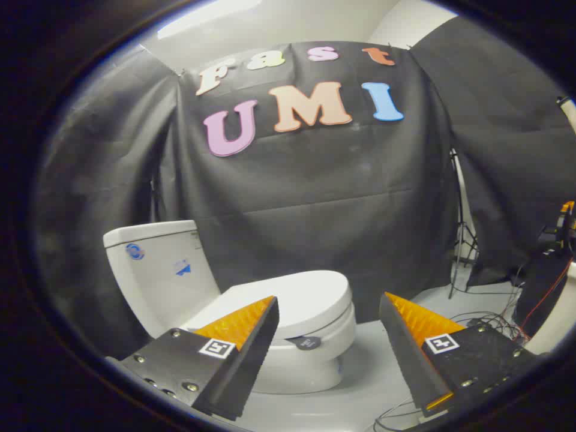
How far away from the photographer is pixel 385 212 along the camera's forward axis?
772mm

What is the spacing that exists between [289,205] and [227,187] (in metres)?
0.33

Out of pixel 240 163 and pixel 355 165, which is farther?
pixel 240 163

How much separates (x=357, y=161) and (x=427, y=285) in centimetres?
88.9

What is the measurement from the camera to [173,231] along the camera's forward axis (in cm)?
54.5

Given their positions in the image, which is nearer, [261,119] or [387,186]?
[387,186]

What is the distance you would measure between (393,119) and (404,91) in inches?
10.39

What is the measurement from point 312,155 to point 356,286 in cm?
71.7

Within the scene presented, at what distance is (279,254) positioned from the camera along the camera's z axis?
86.9cm

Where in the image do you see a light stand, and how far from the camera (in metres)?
(461,228), 0.763 metres

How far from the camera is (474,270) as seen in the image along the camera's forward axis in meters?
0.71

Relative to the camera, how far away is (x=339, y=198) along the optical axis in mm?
817

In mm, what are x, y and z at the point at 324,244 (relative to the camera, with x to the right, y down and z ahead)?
(156, 141, 825)

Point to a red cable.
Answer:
(549, 294)

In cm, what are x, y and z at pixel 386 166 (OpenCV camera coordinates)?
(42.5, -26.1, 77.1)

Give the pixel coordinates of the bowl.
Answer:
(306, 354)

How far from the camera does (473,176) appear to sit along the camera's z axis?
65.4 cm

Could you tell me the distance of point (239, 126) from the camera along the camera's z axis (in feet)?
2.97

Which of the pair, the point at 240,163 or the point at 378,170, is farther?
the point at 240,163

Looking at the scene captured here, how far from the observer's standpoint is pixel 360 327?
0.78 metres

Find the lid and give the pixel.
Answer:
(294,297)
